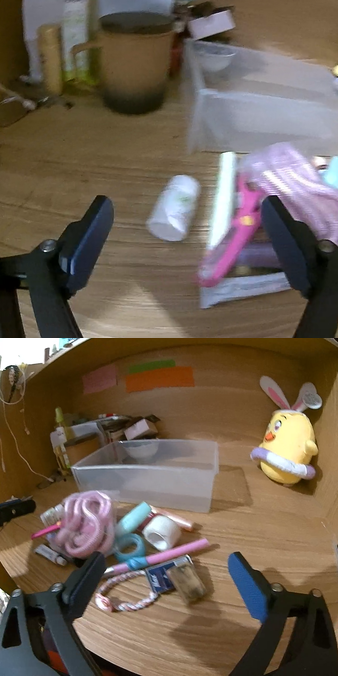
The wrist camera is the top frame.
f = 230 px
Does a 2 centimeters opening suffice to grasp the white pill bottle at (174, 213) across its width? Answer in JSON.
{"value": false}
hey which is further back, the white pill bottle at (174, 213) or the wooden worktop at (119, 158)
Answer in JSON.
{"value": "wooden worktop"}
How far away does the brown mug at (135, 64) sit from the point where this was shot in centimeters? Answer in JSON.
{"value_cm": 23.9}
